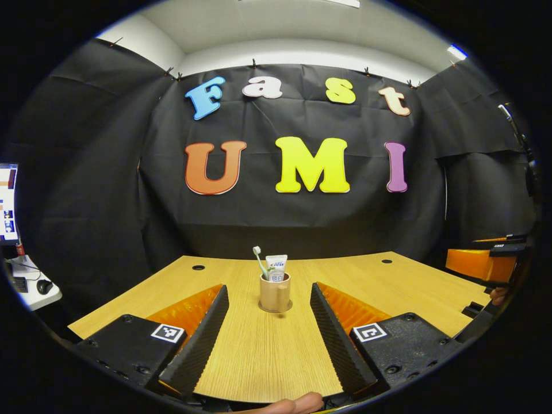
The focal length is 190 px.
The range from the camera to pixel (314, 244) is 780 mm.
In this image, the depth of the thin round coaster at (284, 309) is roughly 375 mm.
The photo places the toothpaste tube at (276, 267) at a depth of 373 mm.
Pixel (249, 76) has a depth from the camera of 802 mm.
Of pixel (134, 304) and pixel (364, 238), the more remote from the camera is pixel (364, 238).
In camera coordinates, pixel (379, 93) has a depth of 806 mm.
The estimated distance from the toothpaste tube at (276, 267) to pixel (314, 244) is 443 mm.
